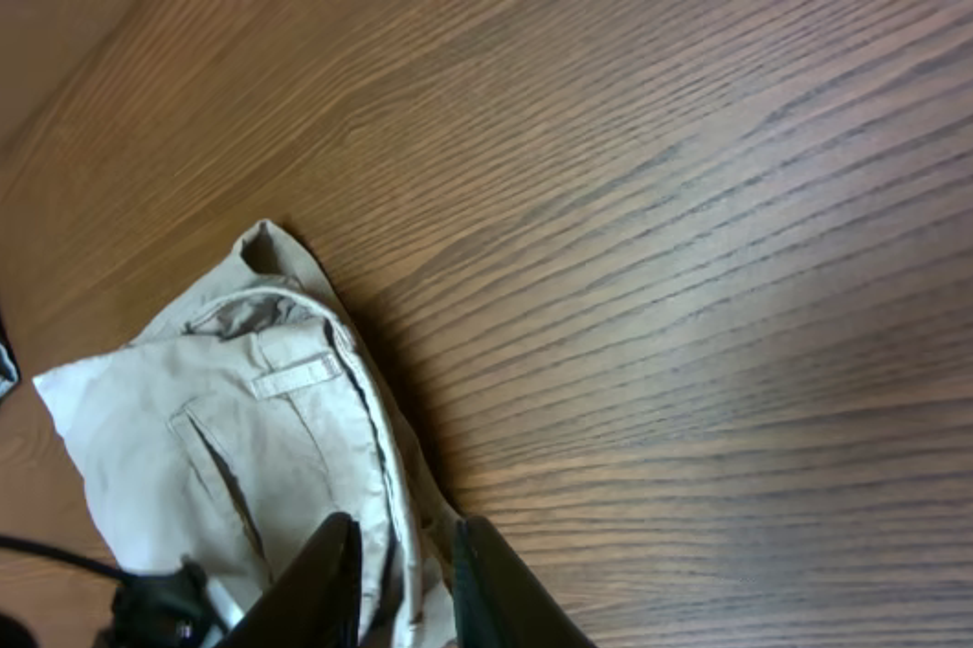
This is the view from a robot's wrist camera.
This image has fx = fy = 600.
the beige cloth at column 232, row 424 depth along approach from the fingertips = 207 mm.
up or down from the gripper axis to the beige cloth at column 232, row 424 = Down.
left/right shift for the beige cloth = Left: 97 mm.
